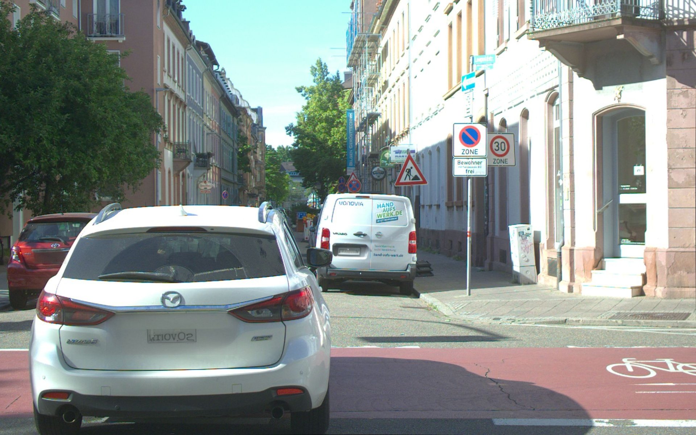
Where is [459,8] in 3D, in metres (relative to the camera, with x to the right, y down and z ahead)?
(3.46, -6.17, 37.68)

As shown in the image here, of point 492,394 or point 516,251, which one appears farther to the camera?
point 516,251

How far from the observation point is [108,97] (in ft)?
109

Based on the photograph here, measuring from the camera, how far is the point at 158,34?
5847cm

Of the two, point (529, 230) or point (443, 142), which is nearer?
point (529, 230)

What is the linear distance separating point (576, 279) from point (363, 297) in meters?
3.77

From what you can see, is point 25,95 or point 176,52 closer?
point 25,95

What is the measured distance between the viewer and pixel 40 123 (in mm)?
31593

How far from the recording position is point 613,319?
16.9m

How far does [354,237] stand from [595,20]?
586cm

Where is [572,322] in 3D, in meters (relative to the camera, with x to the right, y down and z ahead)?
(3.05, 1.46, 16.69)

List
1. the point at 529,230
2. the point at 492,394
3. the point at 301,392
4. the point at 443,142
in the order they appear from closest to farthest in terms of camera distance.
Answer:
the point at 301,392 → the point at 492,394 → the point at 529,230 → the point at 443,142

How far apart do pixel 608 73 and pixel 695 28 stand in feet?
5.85

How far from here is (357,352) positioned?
1238 centimetres

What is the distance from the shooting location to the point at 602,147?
804 inches

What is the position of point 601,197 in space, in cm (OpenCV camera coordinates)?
(421, -26, 2042)

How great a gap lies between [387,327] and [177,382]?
9.33m

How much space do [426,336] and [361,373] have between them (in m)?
3.84

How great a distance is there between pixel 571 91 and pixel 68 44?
17.9 metres

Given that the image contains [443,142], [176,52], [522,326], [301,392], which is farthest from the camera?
[176,52]

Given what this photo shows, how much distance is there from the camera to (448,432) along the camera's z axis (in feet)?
26.6

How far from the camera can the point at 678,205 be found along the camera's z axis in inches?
752

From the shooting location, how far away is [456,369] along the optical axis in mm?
10964
